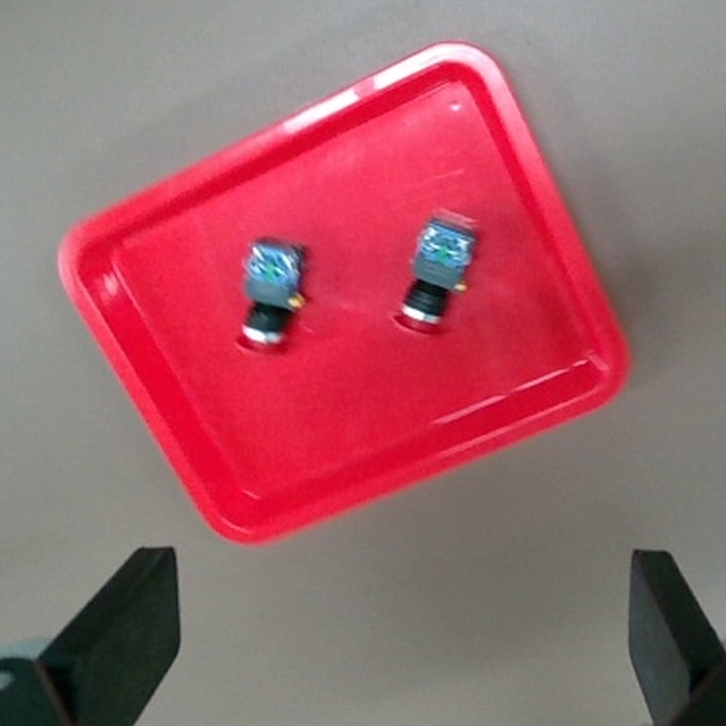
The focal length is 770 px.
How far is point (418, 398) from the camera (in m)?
0.560
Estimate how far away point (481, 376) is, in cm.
55.3
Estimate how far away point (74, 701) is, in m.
0.110
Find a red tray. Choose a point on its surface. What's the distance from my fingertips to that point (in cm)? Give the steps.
Where the fingertips would meet: pixel (407, 567), depth ≈ 16.4 cm
Red tray: pixel (366, 406), depth ≈ 56.3 cm
Forward = object depth - fingertip depth = 56.3 - 16.4 = 39.9 cm
Right of the fingertips ≈ -5.4 cm
Down from the fingertips ≈ 3.2 cm
Total distance = √(forward² + right² + down²) = √(39.9² + (-5.4)² + 3.2²) = 40.4 cm
